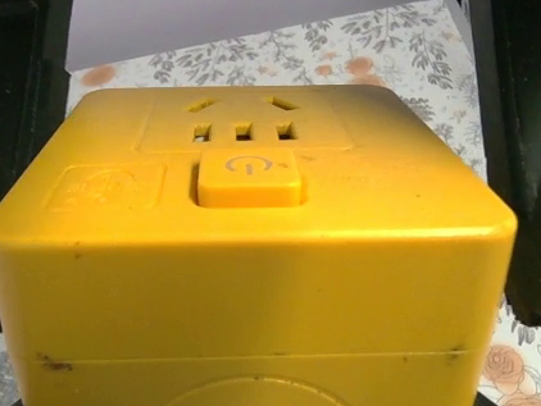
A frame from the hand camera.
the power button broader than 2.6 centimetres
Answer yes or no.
No.
